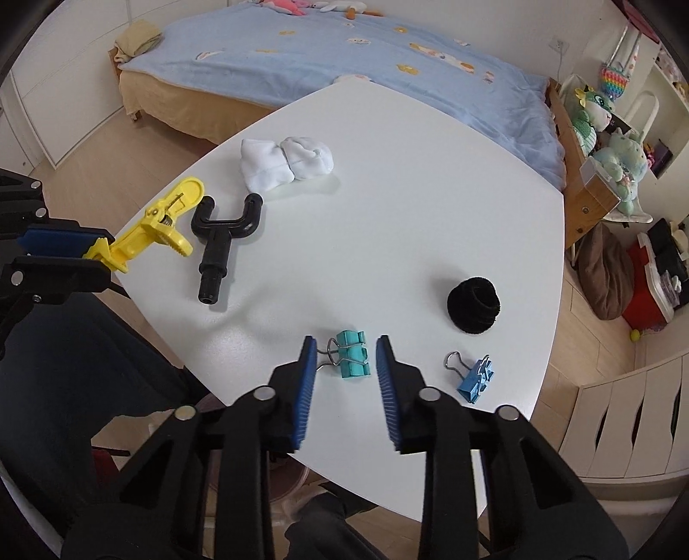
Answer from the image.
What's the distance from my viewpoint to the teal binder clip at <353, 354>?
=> 14 cm
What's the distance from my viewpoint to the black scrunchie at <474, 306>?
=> 15 cm
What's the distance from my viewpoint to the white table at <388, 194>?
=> 20 cm
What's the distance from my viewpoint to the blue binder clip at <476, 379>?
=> 14 cm
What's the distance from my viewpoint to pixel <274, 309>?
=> 15 cm
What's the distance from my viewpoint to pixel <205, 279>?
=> 14 cm
